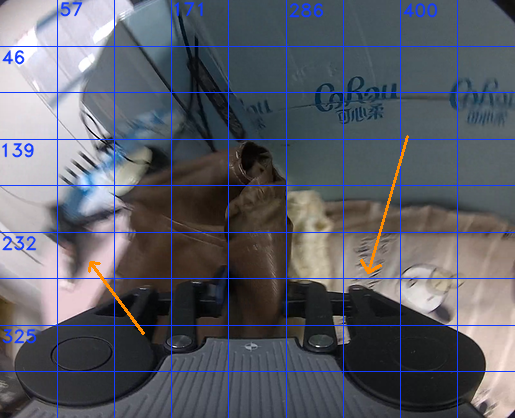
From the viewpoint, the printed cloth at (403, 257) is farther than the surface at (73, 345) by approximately 13.6 cm.
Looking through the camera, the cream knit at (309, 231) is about 19.6 cm away.
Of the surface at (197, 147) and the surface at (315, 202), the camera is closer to the surface at (315, 202).
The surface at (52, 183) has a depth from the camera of 141.5 cm.
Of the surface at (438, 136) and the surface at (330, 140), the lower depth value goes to the surface at (438, 136).
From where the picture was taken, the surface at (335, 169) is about 20.0 cm away.
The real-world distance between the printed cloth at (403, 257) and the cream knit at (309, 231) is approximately 9.0 cm.
